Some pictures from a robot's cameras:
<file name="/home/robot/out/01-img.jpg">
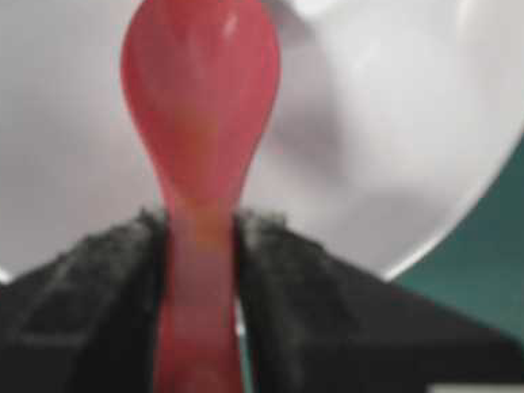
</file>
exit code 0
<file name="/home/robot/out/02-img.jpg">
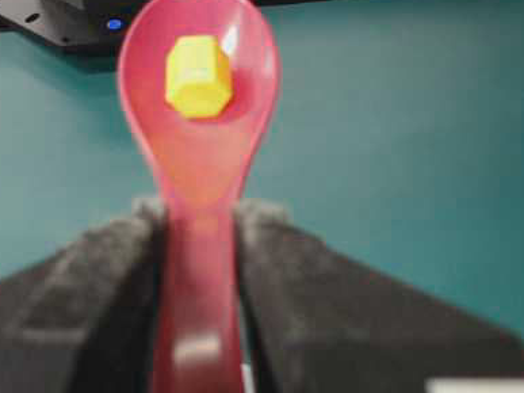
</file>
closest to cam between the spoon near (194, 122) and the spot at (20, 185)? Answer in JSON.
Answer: {"estimate": "spoon near (194, 122)"}
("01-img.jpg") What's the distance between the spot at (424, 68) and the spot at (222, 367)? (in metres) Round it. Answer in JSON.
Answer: {"estimate_m": 0.08}
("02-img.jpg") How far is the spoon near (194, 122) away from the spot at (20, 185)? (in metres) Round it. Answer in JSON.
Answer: {"estimate_m": 0.37}
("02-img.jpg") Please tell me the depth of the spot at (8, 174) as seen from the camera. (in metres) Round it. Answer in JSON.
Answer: {"estimate_m": 0.53}
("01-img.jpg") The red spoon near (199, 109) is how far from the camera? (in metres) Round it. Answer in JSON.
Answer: {"estimate_m": 0.17}
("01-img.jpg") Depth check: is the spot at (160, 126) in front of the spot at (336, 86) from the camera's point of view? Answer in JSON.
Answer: {"estimate": true}
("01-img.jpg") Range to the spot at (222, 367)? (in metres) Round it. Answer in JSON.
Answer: {"estimate_m": 0.14}
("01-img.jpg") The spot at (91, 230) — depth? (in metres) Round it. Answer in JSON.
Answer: {"estimate_m": 0.20}
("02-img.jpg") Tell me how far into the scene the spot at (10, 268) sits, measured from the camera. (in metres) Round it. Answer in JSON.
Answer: {"estimate_m": 0.48}
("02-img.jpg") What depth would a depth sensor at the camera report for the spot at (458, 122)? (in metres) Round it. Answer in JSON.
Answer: {"estimate_m": 0.56}
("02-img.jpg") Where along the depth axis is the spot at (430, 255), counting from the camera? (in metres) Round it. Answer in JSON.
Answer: {"estimate_m": 0.49}
